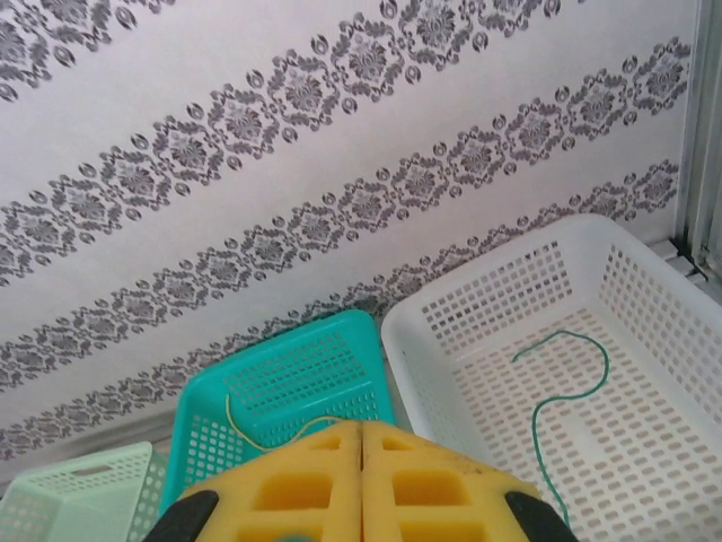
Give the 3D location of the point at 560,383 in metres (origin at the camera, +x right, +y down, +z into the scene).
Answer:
(0.208, 0.113, 0.463)

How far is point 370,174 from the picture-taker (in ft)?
1.437

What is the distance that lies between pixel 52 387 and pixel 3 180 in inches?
13.31

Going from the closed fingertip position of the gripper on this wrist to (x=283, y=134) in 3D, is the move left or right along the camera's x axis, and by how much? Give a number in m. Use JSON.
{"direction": "left", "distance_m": 0.070}

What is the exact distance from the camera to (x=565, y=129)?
428mm

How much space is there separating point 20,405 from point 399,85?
67.3 cm

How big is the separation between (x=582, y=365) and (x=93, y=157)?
0.518 metres

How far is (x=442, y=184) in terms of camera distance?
457 mm

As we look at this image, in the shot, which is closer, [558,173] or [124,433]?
[558,173]

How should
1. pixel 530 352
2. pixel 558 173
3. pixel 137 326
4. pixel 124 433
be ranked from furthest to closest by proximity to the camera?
pixel 124 433
pixel 137 326
pixel 530 352
pixel 558 173

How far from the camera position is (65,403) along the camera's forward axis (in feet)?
2.093

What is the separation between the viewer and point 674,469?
37.7 centimetres

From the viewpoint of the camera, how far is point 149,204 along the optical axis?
432mm

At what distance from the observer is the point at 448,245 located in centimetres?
51.5

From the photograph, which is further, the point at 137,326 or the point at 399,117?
the point at 137,326

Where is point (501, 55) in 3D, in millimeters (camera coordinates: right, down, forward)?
(119, -186, 373)

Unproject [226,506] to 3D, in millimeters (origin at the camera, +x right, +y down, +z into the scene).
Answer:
(-19, 32, 61)

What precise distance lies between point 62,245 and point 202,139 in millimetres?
198

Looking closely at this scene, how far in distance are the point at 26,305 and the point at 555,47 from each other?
605 millimetres

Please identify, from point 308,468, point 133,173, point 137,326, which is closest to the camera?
point 308,468

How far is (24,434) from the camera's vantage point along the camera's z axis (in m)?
0.677

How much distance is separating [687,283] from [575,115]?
0.181 m

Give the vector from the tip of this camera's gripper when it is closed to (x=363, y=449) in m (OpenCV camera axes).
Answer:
(0.000, -0.005, -0.016)

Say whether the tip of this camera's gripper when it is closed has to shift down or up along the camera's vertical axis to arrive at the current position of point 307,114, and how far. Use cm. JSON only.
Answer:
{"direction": "up", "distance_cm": 17.7}

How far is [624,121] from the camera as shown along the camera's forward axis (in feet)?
1.408

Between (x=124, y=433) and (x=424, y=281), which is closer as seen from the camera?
(x=424, y=281)

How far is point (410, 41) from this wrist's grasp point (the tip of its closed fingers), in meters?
0.348
